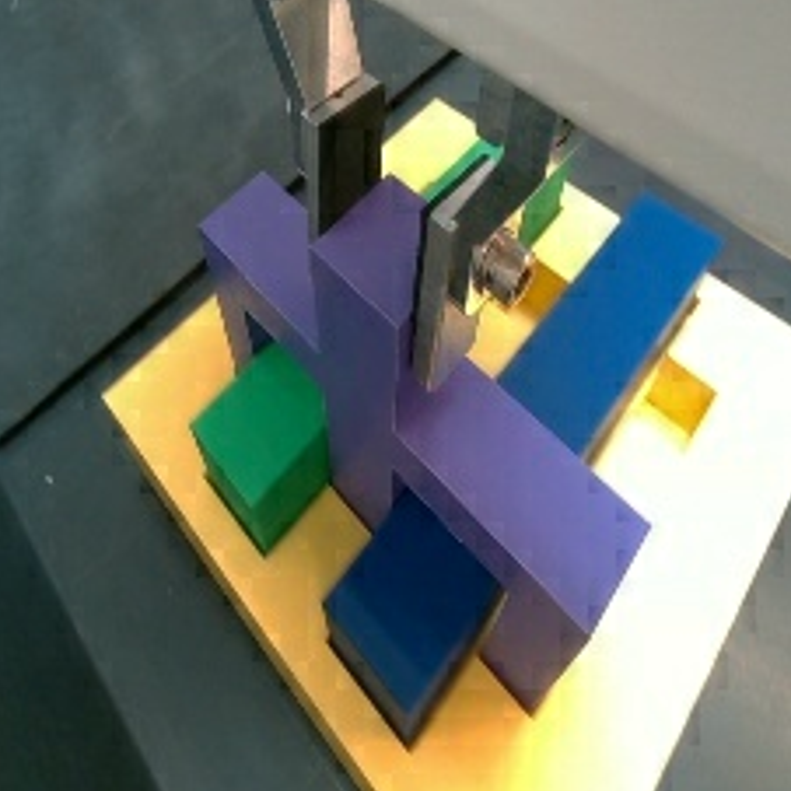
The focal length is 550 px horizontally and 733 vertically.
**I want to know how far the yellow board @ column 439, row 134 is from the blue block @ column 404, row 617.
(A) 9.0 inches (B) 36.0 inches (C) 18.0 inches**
(A) 9.0 inches

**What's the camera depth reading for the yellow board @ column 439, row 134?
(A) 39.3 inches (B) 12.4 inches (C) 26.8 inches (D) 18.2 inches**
(B) 12.4 inches

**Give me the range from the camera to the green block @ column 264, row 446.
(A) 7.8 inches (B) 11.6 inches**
(A) 7.8 inches

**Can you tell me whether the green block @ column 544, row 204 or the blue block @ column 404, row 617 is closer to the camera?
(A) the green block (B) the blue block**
(B) the blue block

